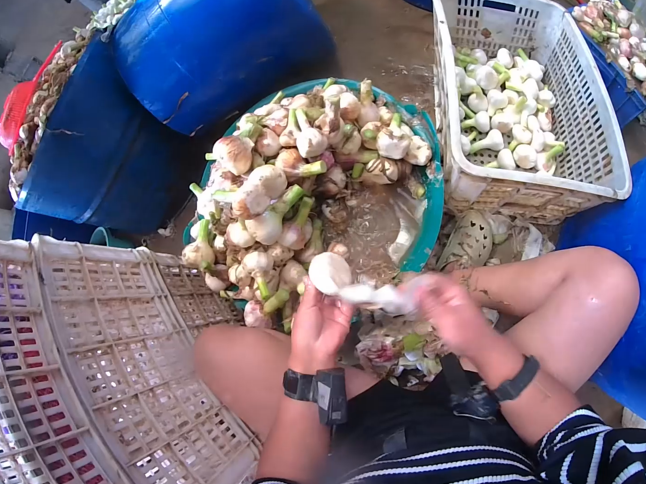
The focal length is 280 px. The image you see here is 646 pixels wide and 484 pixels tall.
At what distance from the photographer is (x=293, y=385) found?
0.316 meters

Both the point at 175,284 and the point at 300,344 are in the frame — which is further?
the point at 175,284

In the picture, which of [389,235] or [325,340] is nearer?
[325,340]

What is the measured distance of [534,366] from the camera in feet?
0.760

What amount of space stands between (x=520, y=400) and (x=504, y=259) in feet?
1.457

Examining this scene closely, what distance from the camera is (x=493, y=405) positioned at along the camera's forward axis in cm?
24.8

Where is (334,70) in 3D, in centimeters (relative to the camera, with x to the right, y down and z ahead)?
(2.8, -54.4, 77.8)

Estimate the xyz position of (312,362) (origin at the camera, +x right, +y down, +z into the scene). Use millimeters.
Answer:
(-14, 148, 329)

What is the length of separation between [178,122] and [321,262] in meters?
0.563

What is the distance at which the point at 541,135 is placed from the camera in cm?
51.4

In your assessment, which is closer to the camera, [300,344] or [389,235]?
[300,344]

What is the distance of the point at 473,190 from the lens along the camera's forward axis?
45.2 centimetres

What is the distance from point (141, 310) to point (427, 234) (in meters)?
0.553

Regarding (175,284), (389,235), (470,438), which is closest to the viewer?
(470,438)

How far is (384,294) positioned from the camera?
295 millimetres

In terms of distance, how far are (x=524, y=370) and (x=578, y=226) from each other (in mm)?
466

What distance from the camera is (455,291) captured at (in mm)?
271

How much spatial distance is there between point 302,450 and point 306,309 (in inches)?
7.41

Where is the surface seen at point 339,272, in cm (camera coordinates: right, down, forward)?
(2.1, 4.0, 36.6)

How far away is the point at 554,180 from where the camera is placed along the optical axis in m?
0.316

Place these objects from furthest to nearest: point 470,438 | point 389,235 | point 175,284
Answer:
point 175,284
point 389,235
point 470,438

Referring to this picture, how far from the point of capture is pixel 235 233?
47.6 centimetres

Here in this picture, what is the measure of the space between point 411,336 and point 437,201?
0.279 metres
